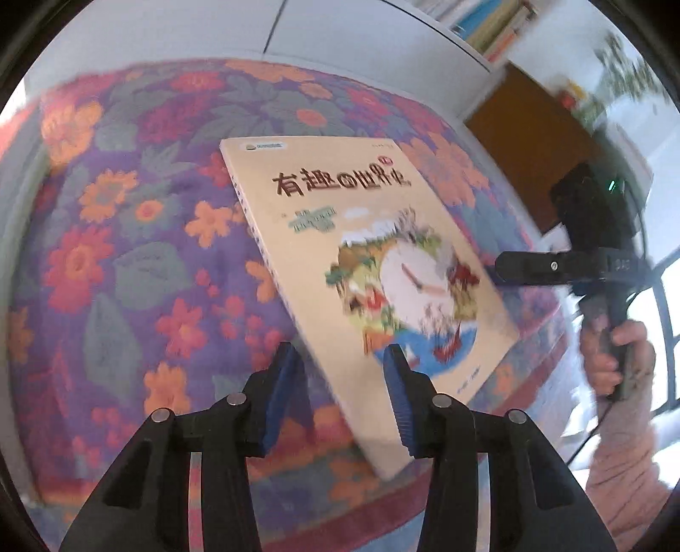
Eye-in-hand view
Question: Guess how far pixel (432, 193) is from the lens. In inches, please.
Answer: Along the camera's viewing axis, pixel (432, 193) is 9.3 inches out.

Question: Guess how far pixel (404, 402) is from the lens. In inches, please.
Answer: Along the camera's viewing axis, pixel (404, 402) is 3.2 inches out.

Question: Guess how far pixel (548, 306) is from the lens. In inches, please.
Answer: Along the camera's viewing axis, pixel (548, 306) is 10.5 inches out.

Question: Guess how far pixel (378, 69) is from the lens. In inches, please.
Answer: Along the camera's viewing axis, pixel (378, 69) is 15.1 inches out.

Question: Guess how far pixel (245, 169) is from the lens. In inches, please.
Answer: Along the camera's viewing axis, pixel (245, 169) is 6.1 inches out.

